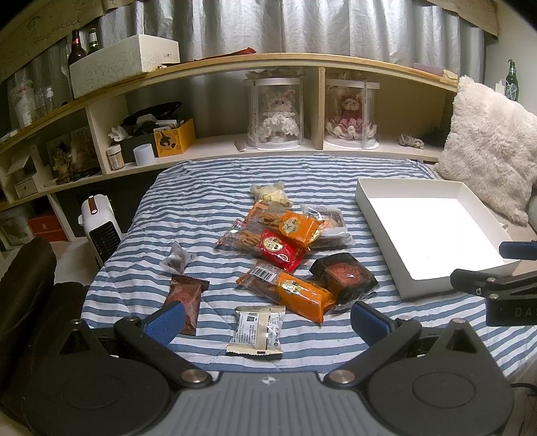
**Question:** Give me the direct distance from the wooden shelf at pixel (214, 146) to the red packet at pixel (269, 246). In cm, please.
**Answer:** 53.2 centimetres

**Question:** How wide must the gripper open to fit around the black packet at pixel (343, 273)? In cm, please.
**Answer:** 8.1 centimetres

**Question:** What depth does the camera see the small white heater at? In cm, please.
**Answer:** 54.7 centimetres

